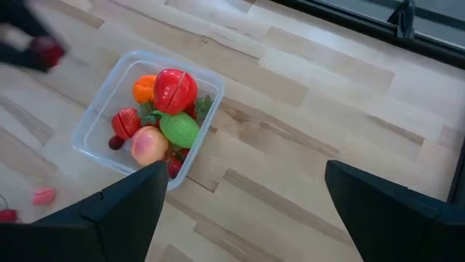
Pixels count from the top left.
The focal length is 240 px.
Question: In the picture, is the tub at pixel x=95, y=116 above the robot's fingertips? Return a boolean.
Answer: True.

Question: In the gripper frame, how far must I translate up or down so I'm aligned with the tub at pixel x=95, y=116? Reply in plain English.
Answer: Go 44 mm down.

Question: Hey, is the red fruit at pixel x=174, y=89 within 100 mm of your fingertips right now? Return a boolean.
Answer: False

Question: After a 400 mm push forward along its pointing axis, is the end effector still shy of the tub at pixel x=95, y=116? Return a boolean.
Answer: False

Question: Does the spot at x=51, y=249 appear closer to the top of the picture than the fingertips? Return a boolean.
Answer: False.

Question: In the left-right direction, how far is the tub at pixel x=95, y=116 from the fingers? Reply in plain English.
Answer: That's 206 mm to the left.

